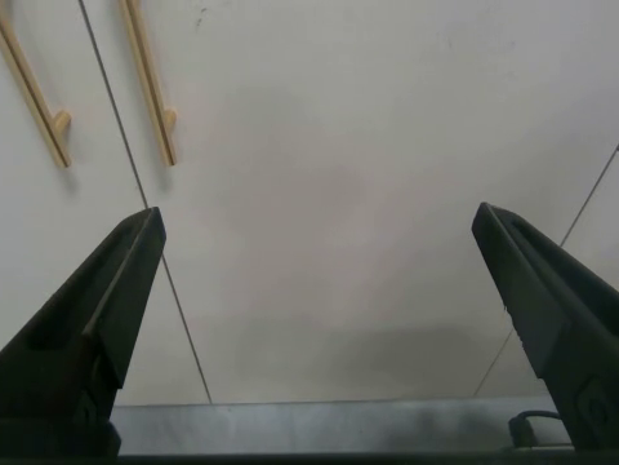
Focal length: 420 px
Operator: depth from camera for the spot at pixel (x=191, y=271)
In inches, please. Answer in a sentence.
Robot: In this image, the depth of the spot at pixel (x=191, y=271) is roughly 16.4 inches.
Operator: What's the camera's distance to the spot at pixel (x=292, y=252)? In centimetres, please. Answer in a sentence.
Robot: The estimated depth of the spot at pixel (x=292, y=252) from the camera is 40.1 centimetres.
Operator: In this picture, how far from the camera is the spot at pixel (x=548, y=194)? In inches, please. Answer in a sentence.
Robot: The spot at pixel (x=548, y=194) has a depth from the camera of 14.3 inches.
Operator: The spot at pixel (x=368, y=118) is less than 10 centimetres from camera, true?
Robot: No
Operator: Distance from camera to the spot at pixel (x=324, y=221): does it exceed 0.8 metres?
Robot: No
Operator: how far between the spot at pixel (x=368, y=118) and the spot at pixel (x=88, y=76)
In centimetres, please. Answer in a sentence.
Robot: The estimated distance from the spot at pixel (x=88, y=76) to the spot at pixel (x=368, y=118) is 18.9 centimetres.
